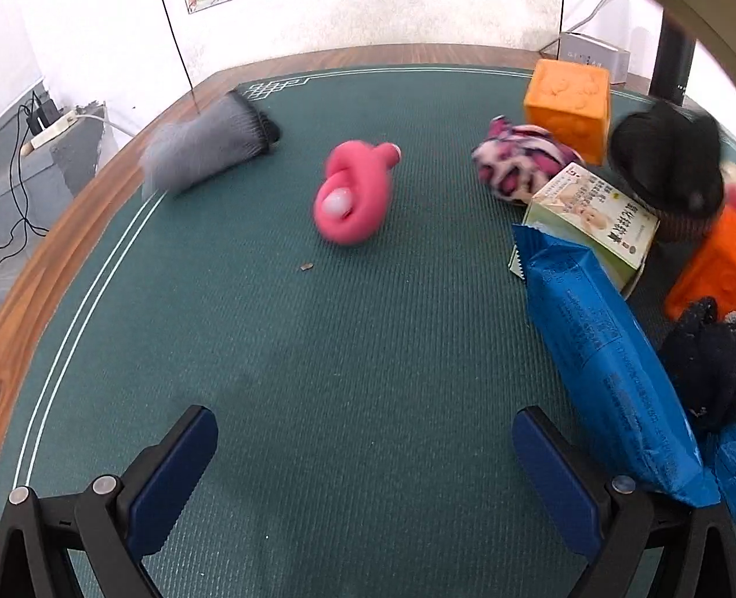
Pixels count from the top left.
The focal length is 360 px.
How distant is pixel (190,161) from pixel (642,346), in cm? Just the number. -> 26.3
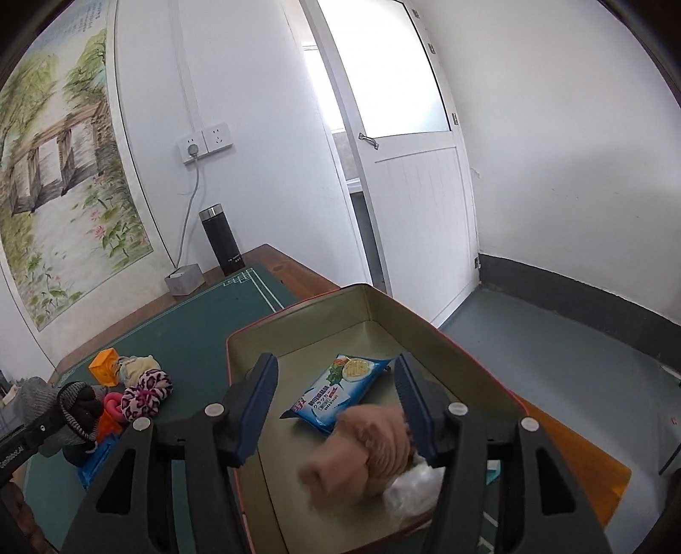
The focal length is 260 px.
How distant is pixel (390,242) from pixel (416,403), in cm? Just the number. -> 95.1
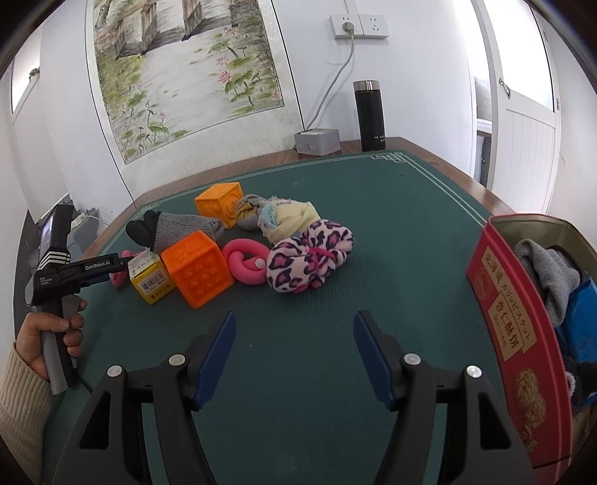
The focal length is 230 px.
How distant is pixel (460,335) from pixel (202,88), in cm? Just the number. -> 83.0
